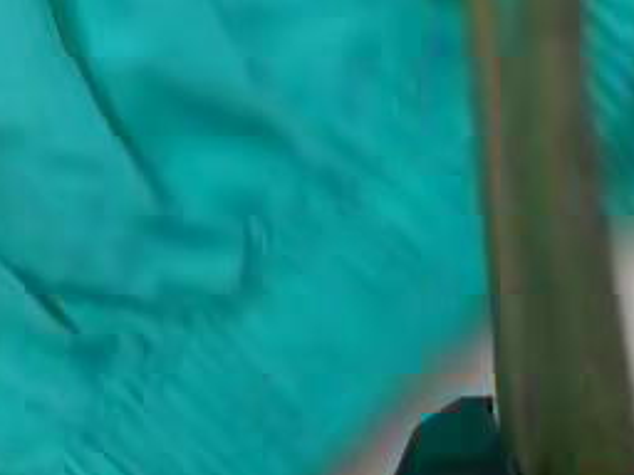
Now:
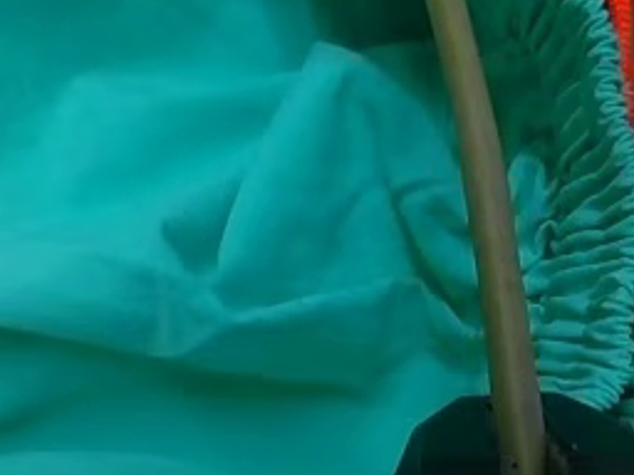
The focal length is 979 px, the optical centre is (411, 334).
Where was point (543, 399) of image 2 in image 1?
on the gripper
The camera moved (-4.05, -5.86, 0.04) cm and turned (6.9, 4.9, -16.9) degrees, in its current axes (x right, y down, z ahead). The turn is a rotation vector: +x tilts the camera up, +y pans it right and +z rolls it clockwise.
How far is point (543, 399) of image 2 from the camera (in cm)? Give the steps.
Match in image 1: it moves with the camera, so can't triangulate
Depth by eye ≈ 8.3 cm
